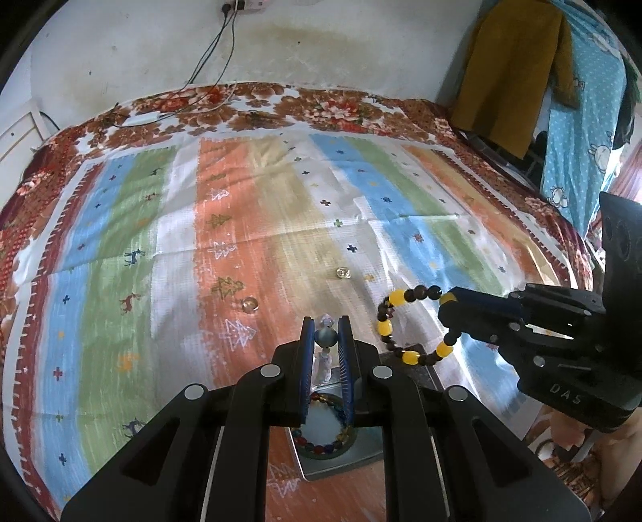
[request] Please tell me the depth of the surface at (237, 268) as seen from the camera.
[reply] It's 32.1 cm away.
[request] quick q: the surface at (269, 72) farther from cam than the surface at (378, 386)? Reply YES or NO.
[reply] YES
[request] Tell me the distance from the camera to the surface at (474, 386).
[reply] It's about 25.2 cm away.
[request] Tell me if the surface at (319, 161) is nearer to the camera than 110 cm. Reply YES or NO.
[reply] YES
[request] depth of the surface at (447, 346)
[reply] I'd estimate 14.7 cm.
